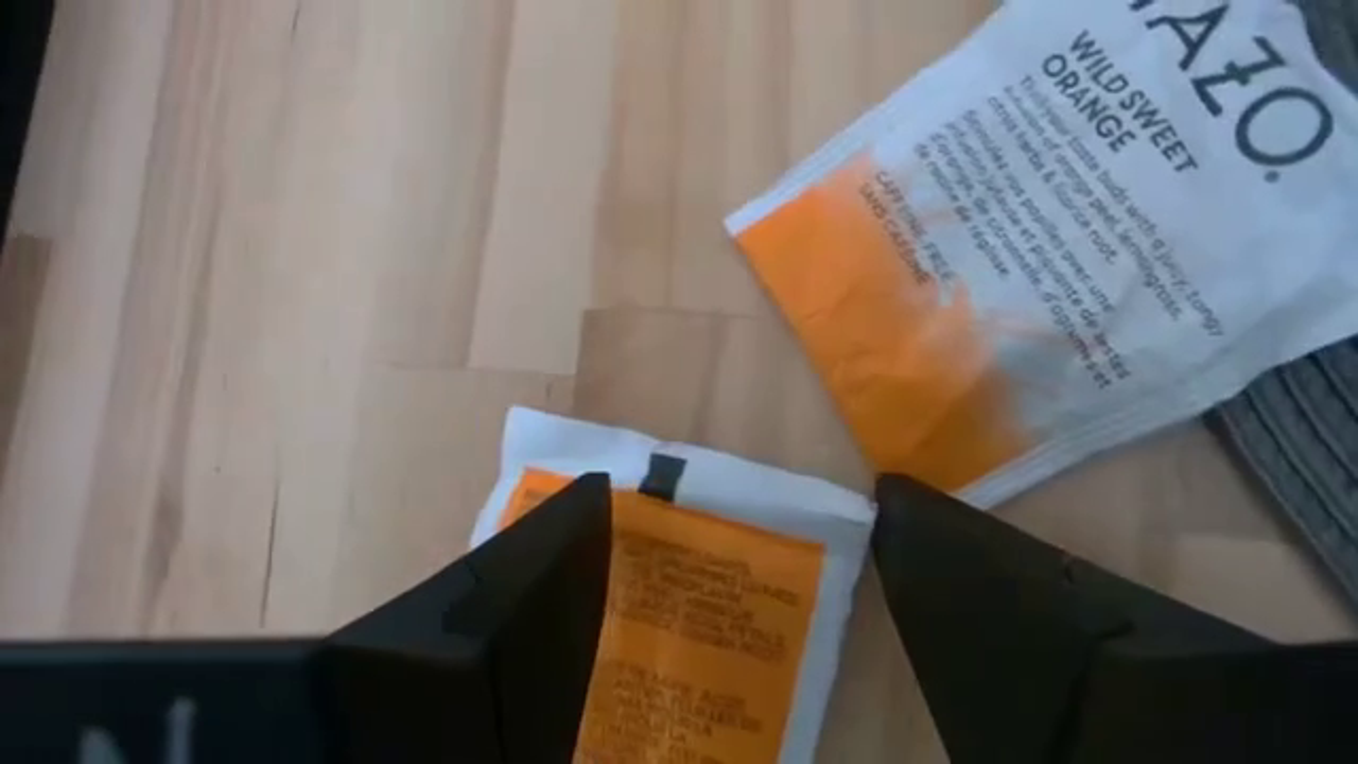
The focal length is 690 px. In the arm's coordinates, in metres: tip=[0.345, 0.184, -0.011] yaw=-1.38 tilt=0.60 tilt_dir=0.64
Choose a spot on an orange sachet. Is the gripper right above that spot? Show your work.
Orange sachet: at (675, 639)
Spot straight below the gripper: (748, 508)
Offset right in the image ≈ -0.009 m
Offset up in the image ≈ -0.020 m
Image right, in the arm's axes = (cos(yaw), sin(yaw)) = (cos(-1.38), sin(-1.38)) = (0.190, -0.982)
Image up, in the arm's axes = (-sin(yaw), cos(yaw)) = (0.982, 0.190)
Move = offset right · image right + offset up · image up = -0.009 · (0.190, -0.982) + (-0.020) · (0.982, 0.190) = (-0.021, 0.005) m
Goal = tip + move = (0.345, 0.184) + (-0.021, 0.005) = (0.324, 0.189) m
Distance to move = √((-0.021)² + 0.005²) = 0.022 m
Lined up (within 0.02 m)? 0.022 ≥ 0.02, so no
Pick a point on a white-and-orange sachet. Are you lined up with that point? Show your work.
White-and-orange sachet: at (1061, 236)
Spot straight below the gripper: (748, 508)
Offset right in the image ≈ 0.046 m
Offset up in the image ≈ 0.035 m
Image right, in the arm's axes = (cos(yaw), sin(yaw)) = (cos(-1.38), sin(-1.38)) = (0.190, -0.982)
Image up, in the arm's axes = (-sin(yaw), cos(yaw)) = (0.982, 0.190)
Move = offset right · image right + offset up · image up = 0.046 · (0.190, -0.982) + 0.035 · (0.982, 0.190) = (0.043, -0.039) m
Goal = tip + move = (0.345, 0.184) + (0.043, -0.039) = (0.388, 0.145) m
Distance to move = √(0.043² + (-0.039)²) = 0.058 m
Lined up (within 0.02 m)? 0.058 ≥ 0.02, so no
